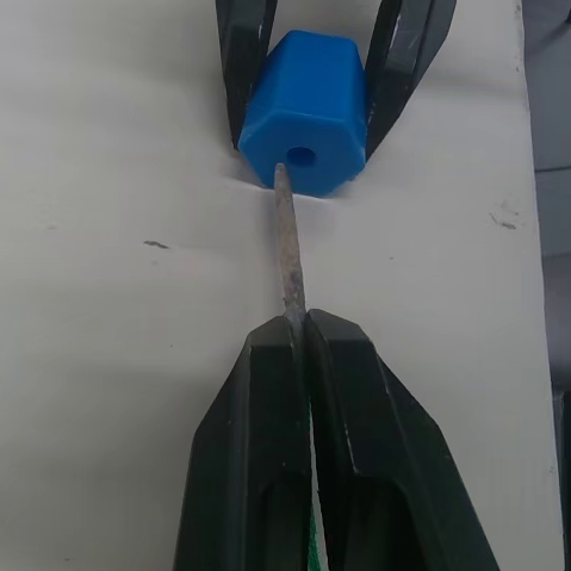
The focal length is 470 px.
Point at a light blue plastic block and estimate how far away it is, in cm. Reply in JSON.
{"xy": [303, 122], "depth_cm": 10.7}
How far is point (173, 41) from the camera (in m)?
0.151
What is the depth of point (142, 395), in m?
0.104
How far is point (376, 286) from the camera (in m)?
0.120
